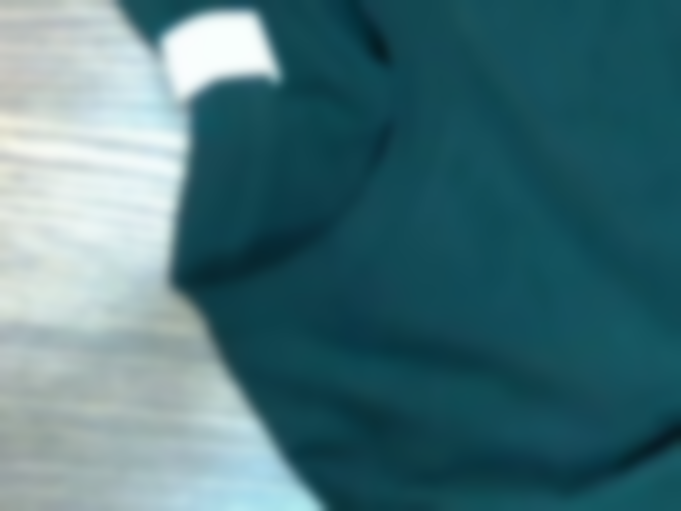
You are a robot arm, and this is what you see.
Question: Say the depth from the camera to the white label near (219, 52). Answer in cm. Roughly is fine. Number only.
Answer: 30

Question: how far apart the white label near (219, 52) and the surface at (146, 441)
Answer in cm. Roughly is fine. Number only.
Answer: 14

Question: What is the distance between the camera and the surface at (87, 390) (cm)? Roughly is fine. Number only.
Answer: 31

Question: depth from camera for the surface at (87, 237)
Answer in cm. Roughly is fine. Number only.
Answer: 31

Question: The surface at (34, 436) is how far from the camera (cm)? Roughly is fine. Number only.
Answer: 31

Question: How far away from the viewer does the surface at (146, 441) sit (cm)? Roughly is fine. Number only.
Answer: 31

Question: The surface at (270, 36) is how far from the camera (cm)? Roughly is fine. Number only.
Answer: 31

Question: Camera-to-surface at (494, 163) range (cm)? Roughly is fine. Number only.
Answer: 31

